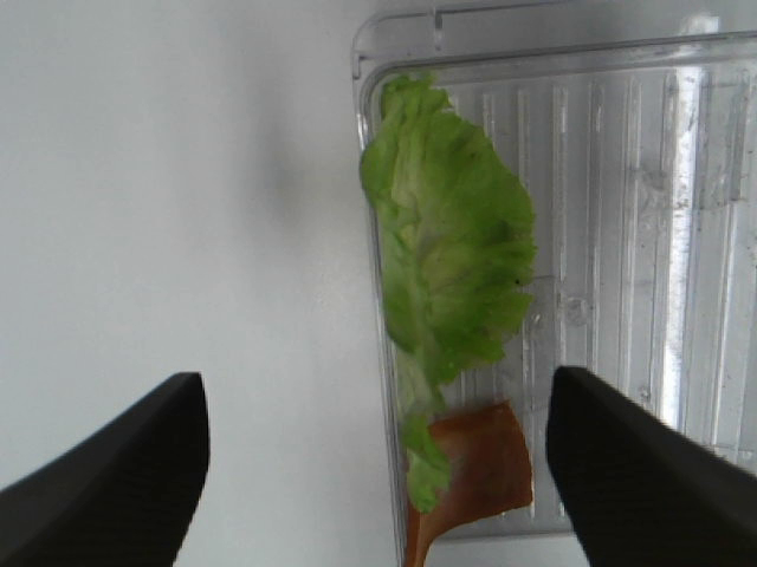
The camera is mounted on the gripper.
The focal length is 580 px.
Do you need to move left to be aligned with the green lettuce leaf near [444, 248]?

no

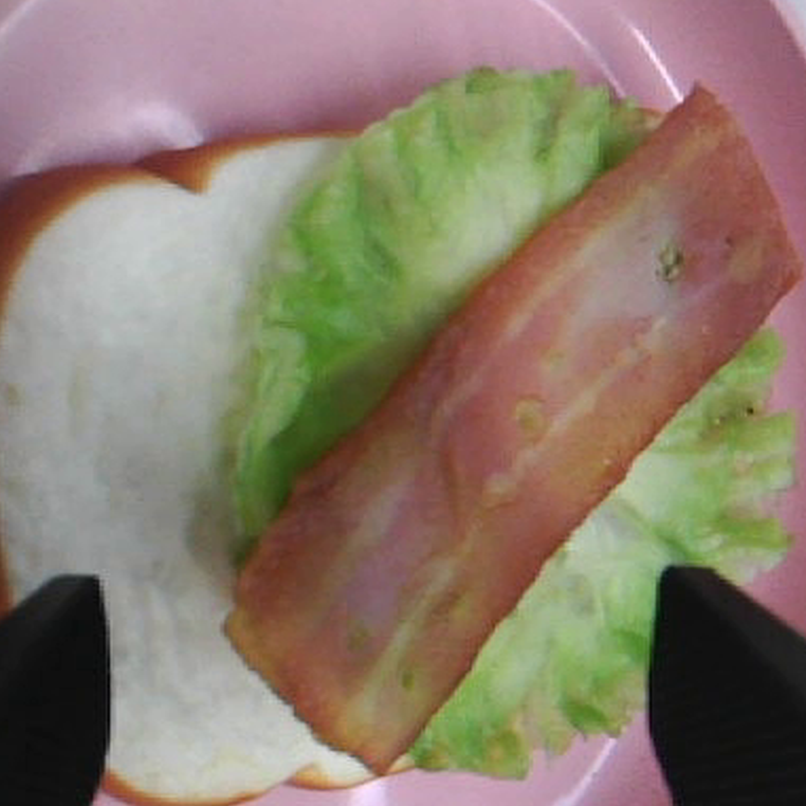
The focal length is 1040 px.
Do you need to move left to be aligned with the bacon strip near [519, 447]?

no

